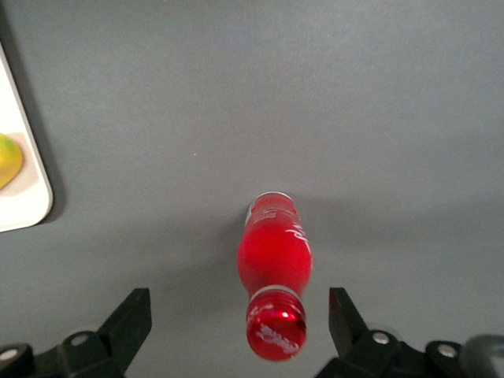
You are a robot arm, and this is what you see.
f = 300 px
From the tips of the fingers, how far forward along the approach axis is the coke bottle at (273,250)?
I'd say 20 mm.
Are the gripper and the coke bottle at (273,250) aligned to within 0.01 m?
no
